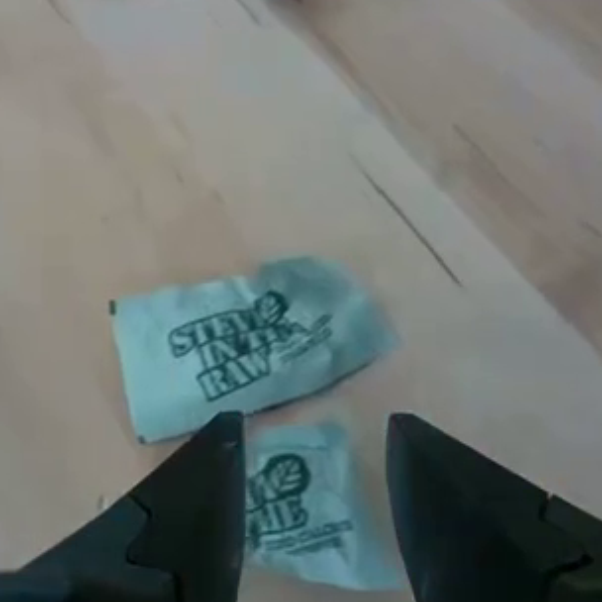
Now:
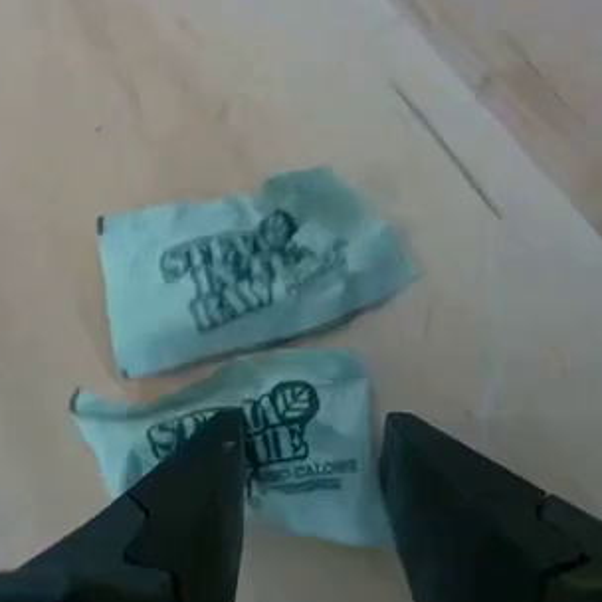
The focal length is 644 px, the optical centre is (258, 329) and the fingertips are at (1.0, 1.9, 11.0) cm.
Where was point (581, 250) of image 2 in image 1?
[531, 315]
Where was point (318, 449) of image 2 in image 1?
[315, 514]
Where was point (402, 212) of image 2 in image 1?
[378, 287]
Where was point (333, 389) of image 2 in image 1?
[322, 455]
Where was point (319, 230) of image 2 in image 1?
[307, 307]
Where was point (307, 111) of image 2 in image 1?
[291, 200]
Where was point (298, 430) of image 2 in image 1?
[295, 500]
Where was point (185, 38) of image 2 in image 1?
[179, 135]
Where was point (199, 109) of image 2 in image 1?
[195, 200]
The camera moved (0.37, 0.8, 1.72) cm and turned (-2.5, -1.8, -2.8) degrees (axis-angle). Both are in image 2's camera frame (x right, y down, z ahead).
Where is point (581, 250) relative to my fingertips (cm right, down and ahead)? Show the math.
Same point in image 1: (531, 315)
Lens distortion: small
Corrected for the turn = (531, 315) rotated by (2.5, 1.8, 2.8) degrees = (557, 301)
Shift in y = 301 − 250 = 51 px
Pixels from centre = 301 − 329 = -28 px
Depth = (focal length × move down − pixels from centre × move ahead) ÷ shift = (644 × 0.8 − (-28) × 1.72) ÷ 51 = (515.2 − (-48.16)) ÷ 51 = 563.36 ÷ 51 = 11.0 cm
Right of the camera = (x − centre x) × depth ÷ focal length = (581 − 258) × 11.0 ÷ 644 = 5.5 cm
Down from the camera = (y − centre y) × depth ÷ focal length = (250 − 329) × 11.0 ÷ 644 = -1.3 cm
From the fingertips = (right, down, depth) − fingertips = (5.5, -1.3, 11.0) − (1.0, 1.9, 11.0) = (4.5, -3.2, 0.0) cm
Between the fingers? no
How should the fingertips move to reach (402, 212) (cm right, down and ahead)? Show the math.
Same point in image 1: (378, 287)
Lens distortion: small
Corrected for the turn = (378, 287) rotated by (2.5, 1.8, 2.8) degrees = (402, 265)
Shift in y = 265 − 212 = 53 px
Pixels from centre = 265 − 329 = -64 px
Depth = (focal length × move down − pixels from centre × move ahead) ÷ shift = (644 × 0.8 − (-64) × 1.72) ÷ 53 = (515.2 − (-110.08)) ÷ 53 = 625.28 ÷ 53 = 11.8 cm
Right of the camera = (x − centre x) × depth ÷ focal length = (402 − 258) × 11.8 ÷ 644 = 2.6 cm
Down from the camera = (y − centre y) × depth ÷ focal length = (212 − 329) × 11.8 ÷ 644 = -2.1 cm
From the fingertips = (right, down, depth) − fingertips = (2.6, -2.1, 11.8) − (1.0, 1.9, 11.0) = (1.6, -4.0, 0.8) cm
Between the fingers? no
